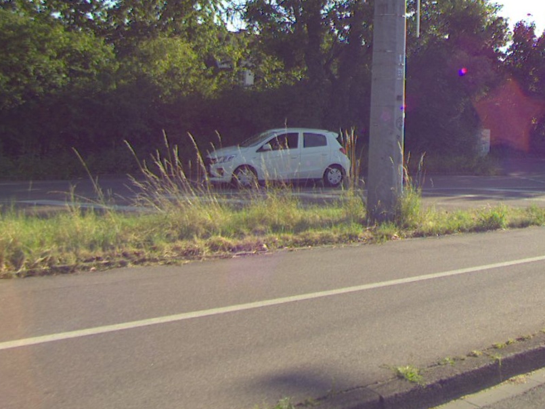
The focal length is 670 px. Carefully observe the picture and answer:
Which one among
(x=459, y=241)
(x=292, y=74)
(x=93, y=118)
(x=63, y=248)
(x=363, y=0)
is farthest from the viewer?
(x=292, y=74)

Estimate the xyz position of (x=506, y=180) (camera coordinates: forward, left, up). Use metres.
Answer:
(19.41, -6.95, 0.66)

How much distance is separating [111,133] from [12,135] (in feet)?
8.69

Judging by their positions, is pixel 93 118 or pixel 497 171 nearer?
pixel 93 118

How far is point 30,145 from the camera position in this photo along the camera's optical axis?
20658 millimetres

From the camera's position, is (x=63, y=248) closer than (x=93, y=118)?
Yes

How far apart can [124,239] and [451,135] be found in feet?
63.8

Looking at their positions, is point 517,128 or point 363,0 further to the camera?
point 517,128

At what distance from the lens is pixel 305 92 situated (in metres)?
22.4

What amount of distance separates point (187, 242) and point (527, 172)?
19.0m

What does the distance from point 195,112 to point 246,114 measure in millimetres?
1599

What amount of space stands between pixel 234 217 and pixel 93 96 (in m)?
12.7

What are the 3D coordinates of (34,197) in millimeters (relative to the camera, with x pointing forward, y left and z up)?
(14353, 4852, 176)

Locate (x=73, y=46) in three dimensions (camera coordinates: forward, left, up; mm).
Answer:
(20940, 6080, 4695)

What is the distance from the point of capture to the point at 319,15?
2151 centimetres

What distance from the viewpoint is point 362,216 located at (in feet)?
29.9

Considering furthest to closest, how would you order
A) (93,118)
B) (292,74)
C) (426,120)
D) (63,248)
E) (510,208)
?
(292,74)
(426,120)
(93,118)
(510,208)
(63,248)

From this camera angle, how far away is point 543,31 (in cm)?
3470

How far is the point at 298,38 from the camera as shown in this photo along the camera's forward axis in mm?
22159

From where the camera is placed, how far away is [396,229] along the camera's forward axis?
864 cm

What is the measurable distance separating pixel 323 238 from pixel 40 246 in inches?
121

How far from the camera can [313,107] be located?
22277mm

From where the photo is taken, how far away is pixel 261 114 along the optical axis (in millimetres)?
21973
